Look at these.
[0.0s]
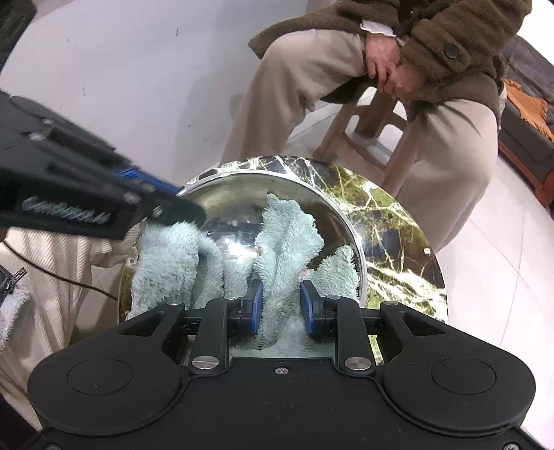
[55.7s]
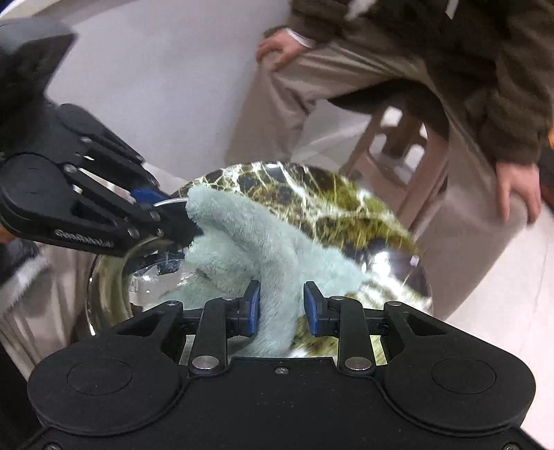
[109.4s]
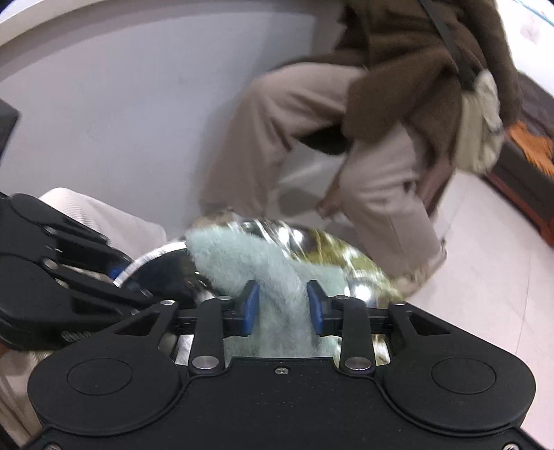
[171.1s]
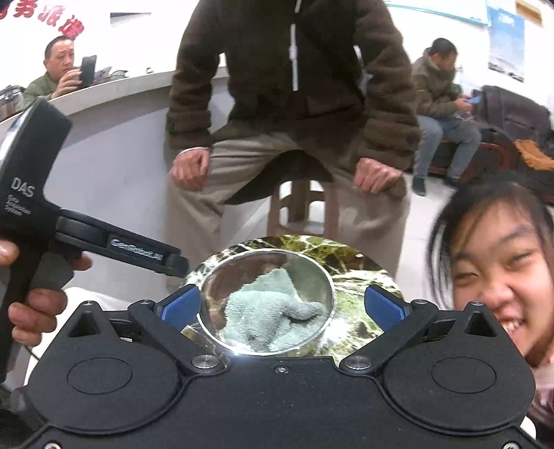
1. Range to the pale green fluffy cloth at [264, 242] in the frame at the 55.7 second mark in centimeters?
14.1 centimetres
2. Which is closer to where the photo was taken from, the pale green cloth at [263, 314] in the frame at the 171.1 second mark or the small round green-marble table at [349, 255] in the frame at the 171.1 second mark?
the pale green cloth
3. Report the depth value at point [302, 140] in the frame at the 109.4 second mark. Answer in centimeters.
70.2 centimetres
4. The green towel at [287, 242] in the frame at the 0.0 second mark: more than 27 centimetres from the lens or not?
nope
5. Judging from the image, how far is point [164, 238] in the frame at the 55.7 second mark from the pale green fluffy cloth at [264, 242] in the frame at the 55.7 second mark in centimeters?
6.9 centimetres
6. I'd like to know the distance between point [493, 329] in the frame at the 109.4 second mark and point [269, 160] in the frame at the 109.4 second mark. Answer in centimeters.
109.1 centimetres
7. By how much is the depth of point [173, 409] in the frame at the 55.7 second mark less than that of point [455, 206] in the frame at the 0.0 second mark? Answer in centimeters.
36.1 centimetres
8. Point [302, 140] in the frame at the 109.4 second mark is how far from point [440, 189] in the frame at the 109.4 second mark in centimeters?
50.1 centimetres
